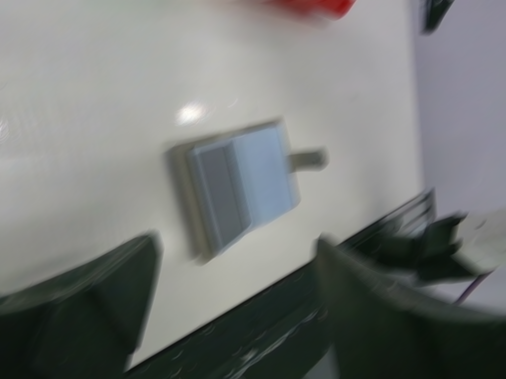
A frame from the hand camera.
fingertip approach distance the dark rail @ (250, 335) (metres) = 0.028
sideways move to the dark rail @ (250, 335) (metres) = right: 0.010
